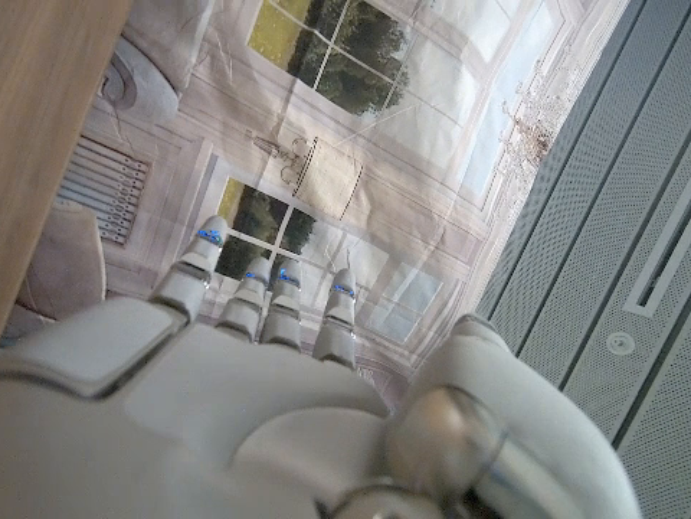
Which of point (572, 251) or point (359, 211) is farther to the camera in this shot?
point (572, 251)

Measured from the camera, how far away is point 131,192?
506 millimetres

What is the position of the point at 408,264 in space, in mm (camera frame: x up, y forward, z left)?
(-11, 709, -133)

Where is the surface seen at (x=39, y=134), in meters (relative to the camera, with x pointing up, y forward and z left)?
(0.132, 0.345, 0.352)

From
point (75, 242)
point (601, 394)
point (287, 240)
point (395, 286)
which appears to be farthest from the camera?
point (601, 394)

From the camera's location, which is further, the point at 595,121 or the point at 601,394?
the point at 595,121

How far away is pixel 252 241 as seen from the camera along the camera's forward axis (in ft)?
1.992

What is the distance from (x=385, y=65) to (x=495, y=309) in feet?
4.161

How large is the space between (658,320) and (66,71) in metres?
1.583

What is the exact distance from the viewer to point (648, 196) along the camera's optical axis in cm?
126.8

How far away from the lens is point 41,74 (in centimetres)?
30.9

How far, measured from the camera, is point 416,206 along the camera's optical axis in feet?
2.198

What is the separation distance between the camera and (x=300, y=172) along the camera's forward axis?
60.1cm

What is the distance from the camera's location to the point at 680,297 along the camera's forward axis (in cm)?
110.2

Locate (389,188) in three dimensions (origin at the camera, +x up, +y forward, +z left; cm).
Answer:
(13.1, 65.3, -8.4)

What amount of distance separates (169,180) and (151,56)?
0.561 ft

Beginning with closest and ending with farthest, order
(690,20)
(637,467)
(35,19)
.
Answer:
(35,19) → (637,467) → (690,20)

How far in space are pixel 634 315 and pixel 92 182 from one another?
61.70 inches

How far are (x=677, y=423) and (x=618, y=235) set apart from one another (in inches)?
23.66

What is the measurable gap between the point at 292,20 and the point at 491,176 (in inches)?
19.18

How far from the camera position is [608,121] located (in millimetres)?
1480

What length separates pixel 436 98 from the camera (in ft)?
2.014
